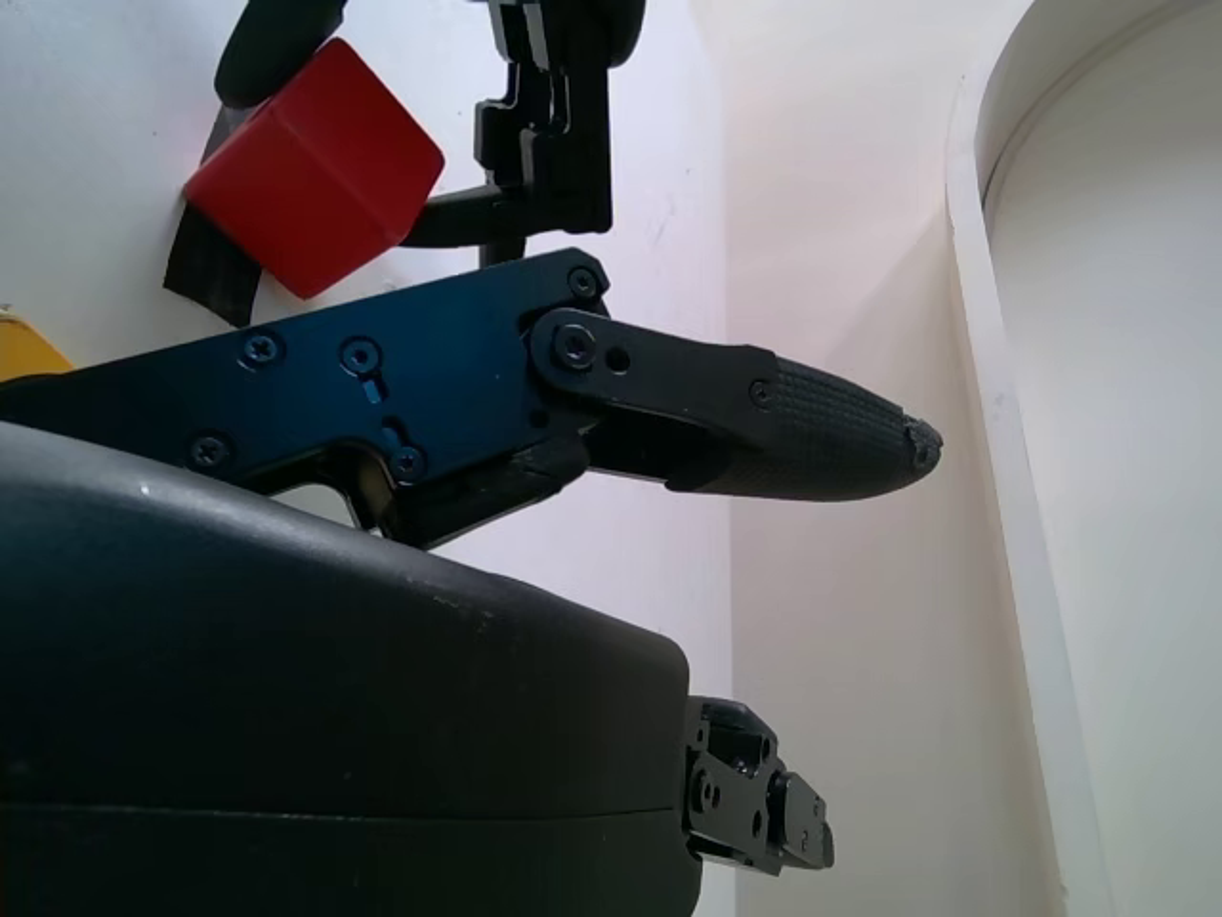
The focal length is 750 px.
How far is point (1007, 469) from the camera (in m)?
0.663
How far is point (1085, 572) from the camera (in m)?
0.734
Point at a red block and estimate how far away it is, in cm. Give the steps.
Position in the image: (319, 182)
Edges: (250, 254), (399, 105)
Span in pixels = sqrt((399 - 250)**2 + (254 - 105)**2) = 211 px
Physical span ~ 6.4 cm
Distance = focal length * physical span / span in pixels = 750 * 6.4 / 211 = 22.7 cm
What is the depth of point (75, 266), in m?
0.187
